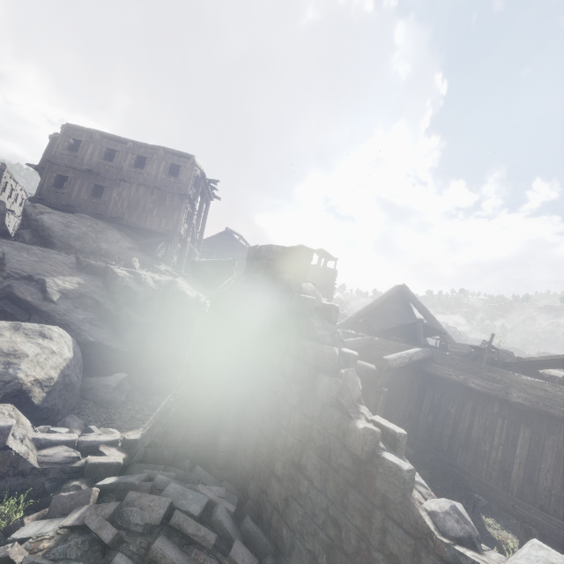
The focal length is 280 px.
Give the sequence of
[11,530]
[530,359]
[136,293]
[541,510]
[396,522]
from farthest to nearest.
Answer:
[136,293] → [530,359] → [541,510] → [11,530] → [396,522]

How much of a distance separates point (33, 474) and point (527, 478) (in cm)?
1040

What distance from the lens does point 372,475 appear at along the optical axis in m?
3.62

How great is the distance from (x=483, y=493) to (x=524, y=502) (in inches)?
33.3

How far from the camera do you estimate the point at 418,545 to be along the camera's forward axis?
3.03m

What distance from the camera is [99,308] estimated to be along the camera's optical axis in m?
11.9

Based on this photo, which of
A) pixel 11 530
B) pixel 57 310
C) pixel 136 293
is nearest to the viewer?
pixel 11 530

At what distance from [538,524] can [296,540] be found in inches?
244

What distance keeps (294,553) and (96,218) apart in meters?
20.6

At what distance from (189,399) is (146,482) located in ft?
5.33

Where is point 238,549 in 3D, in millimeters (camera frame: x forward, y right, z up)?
(4188, -648, -3972)

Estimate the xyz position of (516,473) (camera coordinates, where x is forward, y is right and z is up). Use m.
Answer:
(6.96, 5.80, -4.73)

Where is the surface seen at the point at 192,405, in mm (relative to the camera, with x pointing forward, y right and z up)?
(6012, -1907, -2640)

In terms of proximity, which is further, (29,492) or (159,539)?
(29,492)

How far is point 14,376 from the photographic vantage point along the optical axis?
644 cm

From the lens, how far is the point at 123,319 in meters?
11.6

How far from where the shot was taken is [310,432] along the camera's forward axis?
4.61 meters

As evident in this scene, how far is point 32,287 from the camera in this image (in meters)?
10.7

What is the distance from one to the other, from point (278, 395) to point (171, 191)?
59.4ft

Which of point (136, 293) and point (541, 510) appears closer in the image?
point (541, 510)

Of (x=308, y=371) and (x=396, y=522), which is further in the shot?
(x=308, y=371)

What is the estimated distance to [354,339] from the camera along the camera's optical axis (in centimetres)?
1066

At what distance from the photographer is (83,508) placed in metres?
4.16
